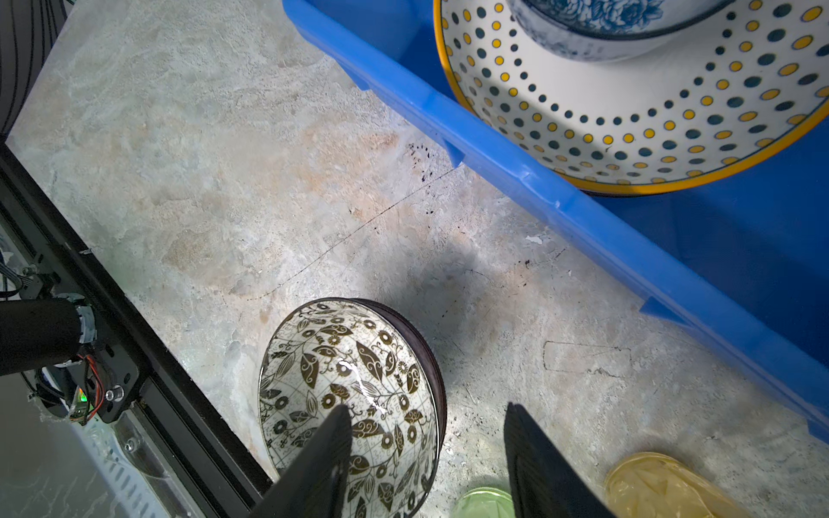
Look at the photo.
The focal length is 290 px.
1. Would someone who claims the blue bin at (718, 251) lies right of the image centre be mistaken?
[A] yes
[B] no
[B]
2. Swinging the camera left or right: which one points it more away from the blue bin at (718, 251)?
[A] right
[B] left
[B]
